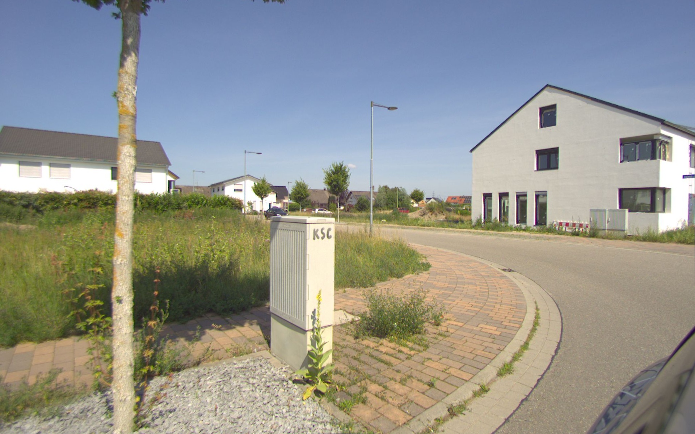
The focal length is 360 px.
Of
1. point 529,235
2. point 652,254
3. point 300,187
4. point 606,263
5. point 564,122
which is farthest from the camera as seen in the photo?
point 300,187

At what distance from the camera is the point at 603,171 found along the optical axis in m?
21.4

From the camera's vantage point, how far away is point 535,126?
24924 mm

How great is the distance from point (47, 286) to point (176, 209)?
84.2ft

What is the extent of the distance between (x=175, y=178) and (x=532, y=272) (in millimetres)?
64773

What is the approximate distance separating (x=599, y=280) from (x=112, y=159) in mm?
41278

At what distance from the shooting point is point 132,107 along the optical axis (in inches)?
87.8

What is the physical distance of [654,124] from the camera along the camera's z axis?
19446mm

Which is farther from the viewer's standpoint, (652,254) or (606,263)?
(652,254)

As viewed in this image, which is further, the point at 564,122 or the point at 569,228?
the point at 564,122

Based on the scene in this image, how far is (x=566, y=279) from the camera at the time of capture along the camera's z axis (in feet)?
27.6

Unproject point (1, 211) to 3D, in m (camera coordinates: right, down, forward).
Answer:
(-21.03, -0.10, 22.18)

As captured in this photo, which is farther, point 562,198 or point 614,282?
point 562,198

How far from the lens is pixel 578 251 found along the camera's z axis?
12.8m

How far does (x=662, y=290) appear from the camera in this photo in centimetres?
709

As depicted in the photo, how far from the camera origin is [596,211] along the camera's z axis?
60.0ft

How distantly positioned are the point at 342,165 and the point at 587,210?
1957 centimetres

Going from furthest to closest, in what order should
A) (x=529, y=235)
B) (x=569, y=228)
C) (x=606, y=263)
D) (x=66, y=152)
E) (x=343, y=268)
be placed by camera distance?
(x=66, y=152) > (x=569, y=228) > (x=529, y=235) > (x=606, y=263) > (x=343, y=268)

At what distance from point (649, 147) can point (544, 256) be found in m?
17.7

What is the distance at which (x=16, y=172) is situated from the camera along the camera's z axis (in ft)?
107

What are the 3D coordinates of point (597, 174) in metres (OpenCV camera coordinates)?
(15.42, -2.22, 21.75)

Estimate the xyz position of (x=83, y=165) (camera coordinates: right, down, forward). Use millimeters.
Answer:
(-25582, -4523, 35428)

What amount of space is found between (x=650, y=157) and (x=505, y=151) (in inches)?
343
